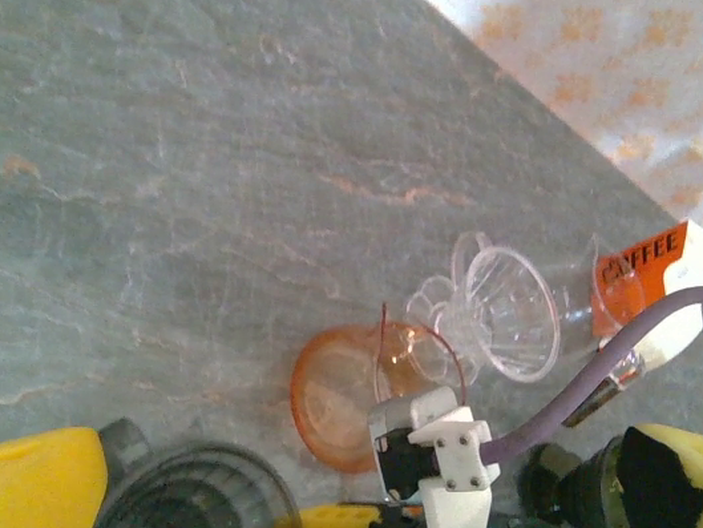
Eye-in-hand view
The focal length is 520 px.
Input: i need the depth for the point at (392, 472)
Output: 20.4 cm
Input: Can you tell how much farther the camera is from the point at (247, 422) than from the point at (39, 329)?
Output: 5.1 cm
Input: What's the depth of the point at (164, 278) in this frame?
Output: 33.8 cm
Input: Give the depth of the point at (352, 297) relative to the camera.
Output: 42.1 cm
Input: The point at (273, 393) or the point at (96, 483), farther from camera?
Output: the point at (273, 393)
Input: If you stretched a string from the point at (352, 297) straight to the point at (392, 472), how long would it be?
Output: 22.4 cm
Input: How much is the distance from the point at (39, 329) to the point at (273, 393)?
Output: 14.8 cm
